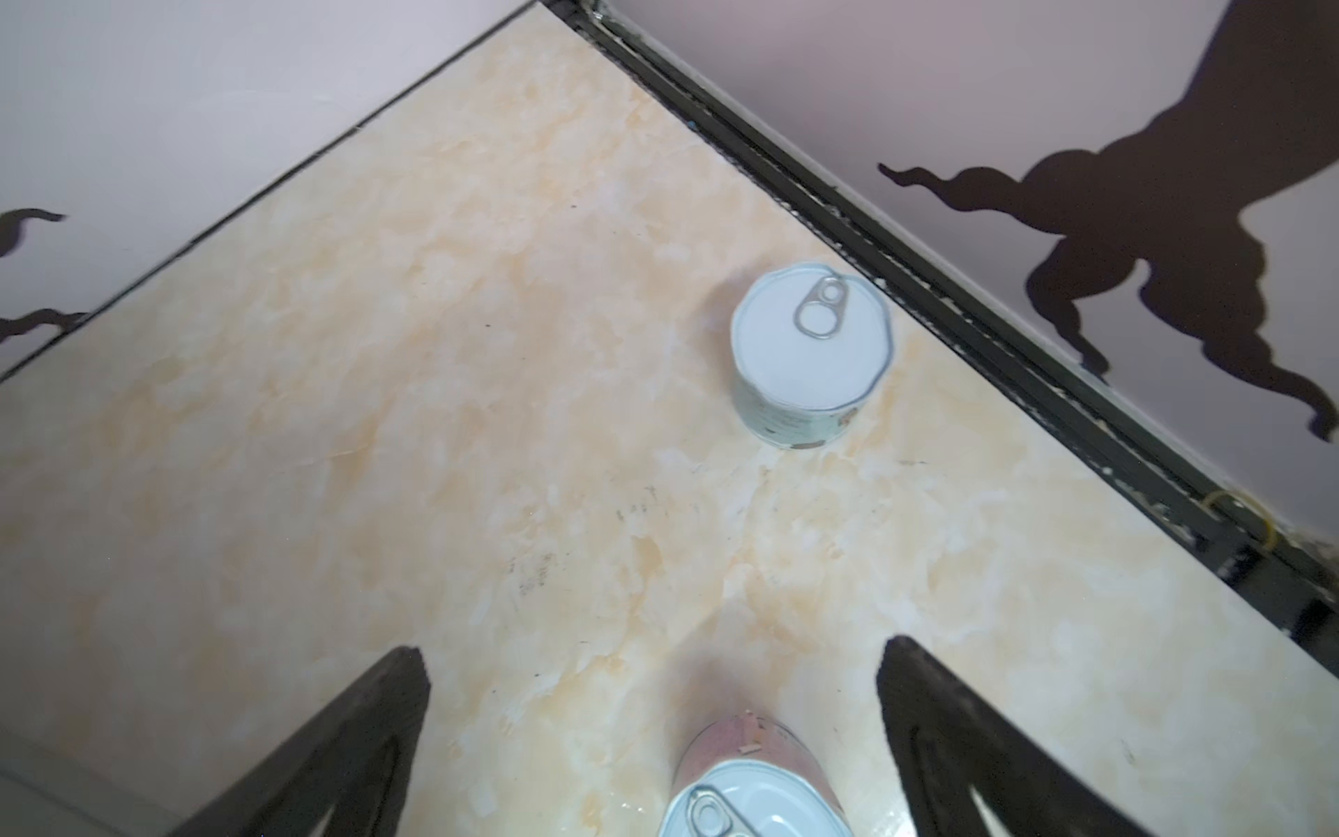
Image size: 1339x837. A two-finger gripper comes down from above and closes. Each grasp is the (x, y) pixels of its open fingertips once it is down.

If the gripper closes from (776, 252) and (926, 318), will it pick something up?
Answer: No

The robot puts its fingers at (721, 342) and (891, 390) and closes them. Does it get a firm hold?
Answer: Yes

